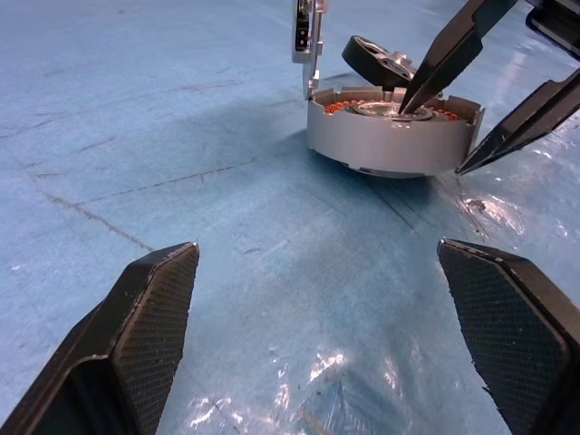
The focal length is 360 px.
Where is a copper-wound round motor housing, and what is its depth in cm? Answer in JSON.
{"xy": [421, 145], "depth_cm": 16.3}
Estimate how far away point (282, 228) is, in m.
0.16
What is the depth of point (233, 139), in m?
0.21
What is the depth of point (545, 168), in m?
0.25
